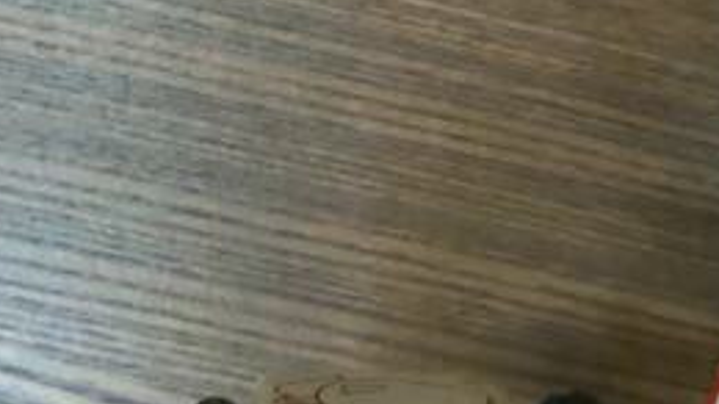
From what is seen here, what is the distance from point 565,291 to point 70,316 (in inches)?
2.95

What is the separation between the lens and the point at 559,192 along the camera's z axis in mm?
129

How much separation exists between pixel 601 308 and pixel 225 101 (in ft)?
0.206

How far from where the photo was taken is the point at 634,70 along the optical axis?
0.124 meters

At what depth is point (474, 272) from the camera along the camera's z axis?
133 mm

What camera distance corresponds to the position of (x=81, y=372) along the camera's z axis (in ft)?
0.469

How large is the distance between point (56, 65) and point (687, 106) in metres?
0.090

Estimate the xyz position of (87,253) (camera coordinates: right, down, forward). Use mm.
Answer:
(-41, 7, 138)

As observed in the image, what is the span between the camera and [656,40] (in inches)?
4.81

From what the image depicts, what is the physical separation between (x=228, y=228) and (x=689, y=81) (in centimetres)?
7.0

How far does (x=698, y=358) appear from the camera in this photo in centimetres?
13.3

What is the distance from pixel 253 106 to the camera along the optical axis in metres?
0.130

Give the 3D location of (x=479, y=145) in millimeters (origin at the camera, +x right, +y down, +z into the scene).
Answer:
(17, -8, 128)

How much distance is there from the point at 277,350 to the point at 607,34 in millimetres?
67

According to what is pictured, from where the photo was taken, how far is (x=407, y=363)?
0.138 m

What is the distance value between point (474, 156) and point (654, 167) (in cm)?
2.6

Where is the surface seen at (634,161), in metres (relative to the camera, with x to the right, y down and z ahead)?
(0.039, -0.006, 0.127)

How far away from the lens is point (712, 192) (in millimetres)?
127
